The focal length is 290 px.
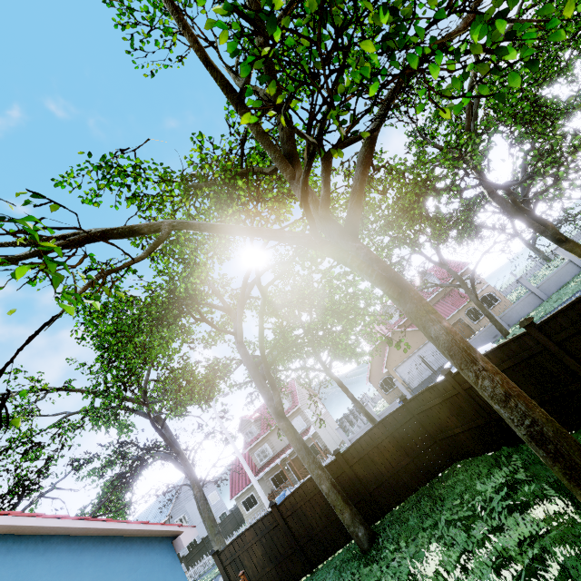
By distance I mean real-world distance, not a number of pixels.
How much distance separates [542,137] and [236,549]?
2160cm

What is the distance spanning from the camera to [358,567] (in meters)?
8.43

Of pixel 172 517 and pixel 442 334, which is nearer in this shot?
pixel 442 334

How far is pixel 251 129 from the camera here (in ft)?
20.4

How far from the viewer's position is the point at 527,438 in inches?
155

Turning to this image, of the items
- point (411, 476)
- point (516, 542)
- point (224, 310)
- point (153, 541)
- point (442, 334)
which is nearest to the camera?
point (442, 334)

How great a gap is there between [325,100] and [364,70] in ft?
2.05

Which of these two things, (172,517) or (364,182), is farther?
(172,517)

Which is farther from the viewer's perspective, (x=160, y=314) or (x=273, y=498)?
(x=273, y=498)

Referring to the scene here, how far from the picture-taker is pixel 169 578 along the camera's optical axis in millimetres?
7230

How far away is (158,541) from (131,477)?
1380cm

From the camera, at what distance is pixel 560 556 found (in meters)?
4.45

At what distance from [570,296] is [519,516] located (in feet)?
64.0

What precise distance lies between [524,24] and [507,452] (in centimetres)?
991

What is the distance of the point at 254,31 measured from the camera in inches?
94.0

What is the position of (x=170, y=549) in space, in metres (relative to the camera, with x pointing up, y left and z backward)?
(-6.89, 3.20, -7.72)

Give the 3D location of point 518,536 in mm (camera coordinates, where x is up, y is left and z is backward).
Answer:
(-4494, -4163, -5297)

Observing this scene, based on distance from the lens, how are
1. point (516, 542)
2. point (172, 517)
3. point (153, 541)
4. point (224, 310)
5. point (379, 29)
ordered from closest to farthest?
point (379, 29) < point (516, 542) < point (153, 541) < point (224, 310) < point (172, 517)

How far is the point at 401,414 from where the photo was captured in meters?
10.7

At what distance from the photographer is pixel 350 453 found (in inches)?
434

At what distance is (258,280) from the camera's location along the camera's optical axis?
938 cm

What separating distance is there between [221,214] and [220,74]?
3.43 meters

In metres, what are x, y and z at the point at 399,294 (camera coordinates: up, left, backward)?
(-0.07, -1.91, -5.08)
